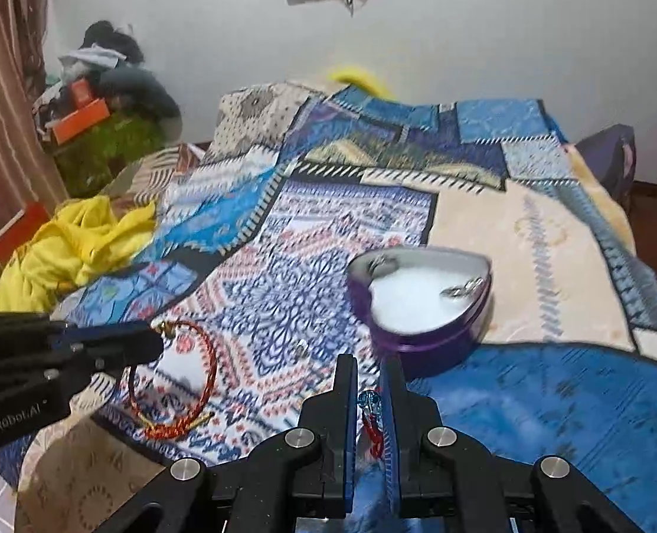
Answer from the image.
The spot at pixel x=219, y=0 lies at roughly 49.6 inches from the camera.
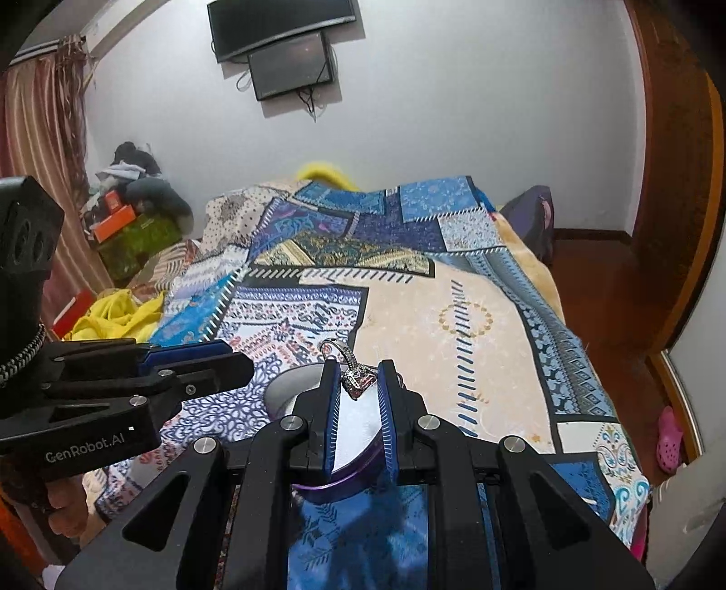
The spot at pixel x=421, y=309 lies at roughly 11.2 inches from the camera.
